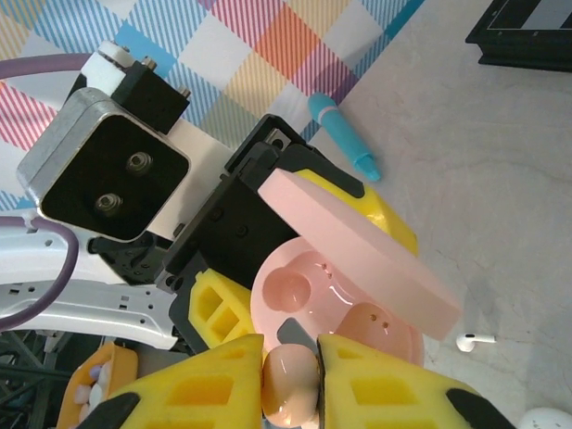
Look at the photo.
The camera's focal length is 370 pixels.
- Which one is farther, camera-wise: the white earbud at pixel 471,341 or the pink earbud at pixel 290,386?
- That would be the white earbud.
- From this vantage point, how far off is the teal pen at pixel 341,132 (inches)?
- Estimated at 21.7in.
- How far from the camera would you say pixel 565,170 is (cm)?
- Somewhere near 33.6cm.
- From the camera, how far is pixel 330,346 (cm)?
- The depth is 8.1cm.
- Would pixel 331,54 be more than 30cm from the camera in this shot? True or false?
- True.
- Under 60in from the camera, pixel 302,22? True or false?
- True.
